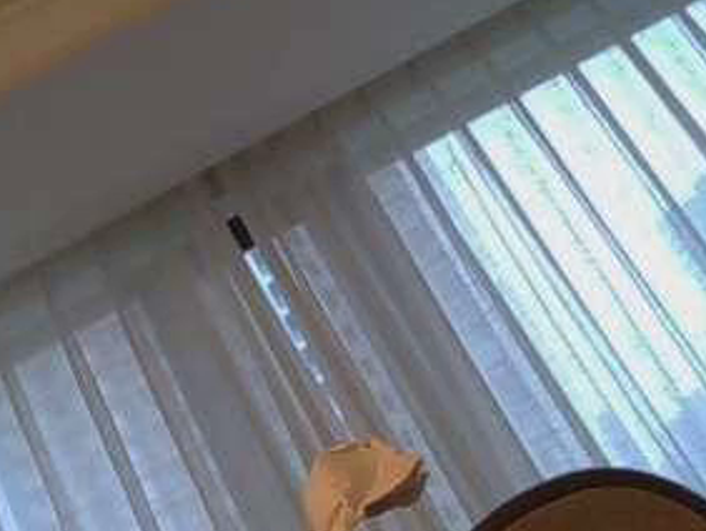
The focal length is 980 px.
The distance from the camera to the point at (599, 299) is 9 ft.
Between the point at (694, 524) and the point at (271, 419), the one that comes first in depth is the point at (694, 524).
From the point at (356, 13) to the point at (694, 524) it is 4 ft.
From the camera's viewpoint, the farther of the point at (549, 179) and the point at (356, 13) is the point at (549, 179).
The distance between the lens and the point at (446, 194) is 9 ft.
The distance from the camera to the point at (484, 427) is 8 ft.
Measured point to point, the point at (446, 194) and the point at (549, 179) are 1 ft apart.
